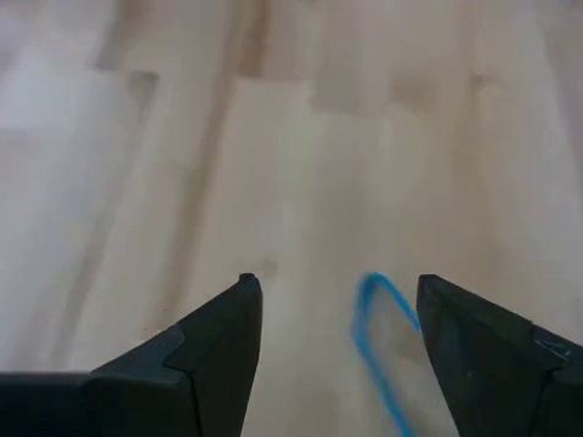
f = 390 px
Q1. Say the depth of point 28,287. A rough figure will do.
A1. 17 cm

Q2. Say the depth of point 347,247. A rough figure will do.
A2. 18 cm

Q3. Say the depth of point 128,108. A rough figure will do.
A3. 22 cm

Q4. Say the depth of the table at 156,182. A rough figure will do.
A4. 20 cm

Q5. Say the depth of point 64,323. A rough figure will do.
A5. 17 cm

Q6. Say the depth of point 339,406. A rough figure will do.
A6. 15 cm

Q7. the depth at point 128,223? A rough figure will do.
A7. 19 cm

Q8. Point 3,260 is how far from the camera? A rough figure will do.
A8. 18 cm

